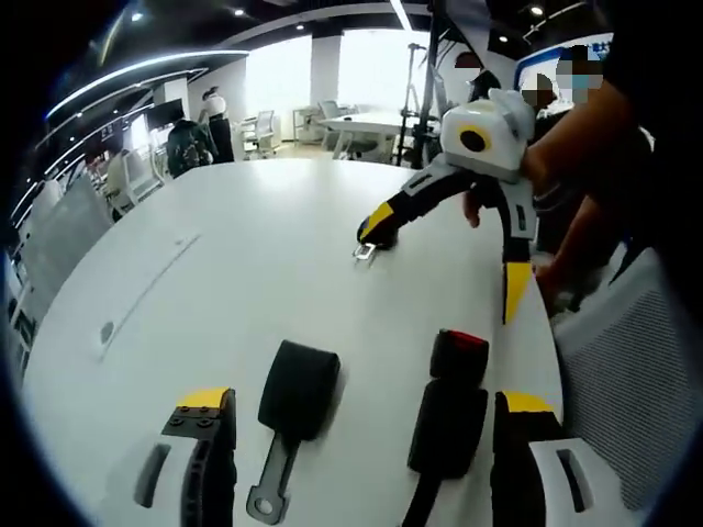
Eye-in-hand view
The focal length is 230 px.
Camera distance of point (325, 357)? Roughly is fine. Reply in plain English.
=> It's 17 cm away.
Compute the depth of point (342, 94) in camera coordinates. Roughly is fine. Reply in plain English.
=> I'd say 301 cm.
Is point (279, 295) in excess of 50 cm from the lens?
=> No.
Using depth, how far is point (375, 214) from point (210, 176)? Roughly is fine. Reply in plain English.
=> Approximately 69 cm.
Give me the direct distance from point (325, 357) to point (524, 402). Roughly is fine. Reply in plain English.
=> Somewhere around 14 cm.
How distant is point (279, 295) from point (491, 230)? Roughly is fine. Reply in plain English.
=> I'd say 37 cm.
